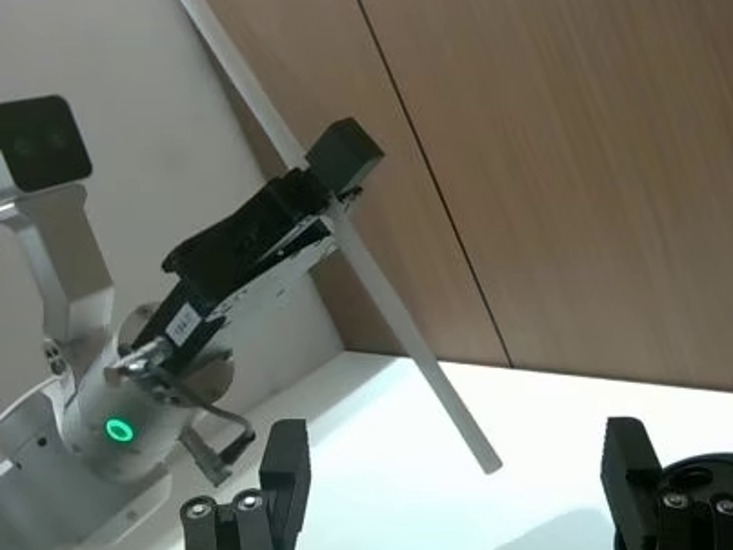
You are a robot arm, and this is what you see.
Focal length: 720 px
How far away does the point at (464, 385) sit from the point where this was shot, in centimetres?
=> 77.0 centimetres.
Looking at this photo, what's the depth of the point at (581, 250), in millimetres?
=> The point at (581, 250) sits about 606 millimetres away.
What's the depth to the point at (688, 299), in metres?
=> Depth: 0.540 metres.
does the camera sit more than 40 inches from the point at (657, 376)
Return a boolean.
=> false
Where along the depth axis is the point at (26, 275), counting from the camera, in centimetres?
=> Approximately 81.6 centimetres.
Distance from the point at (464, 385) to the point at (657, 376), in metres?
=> 0.224 metres
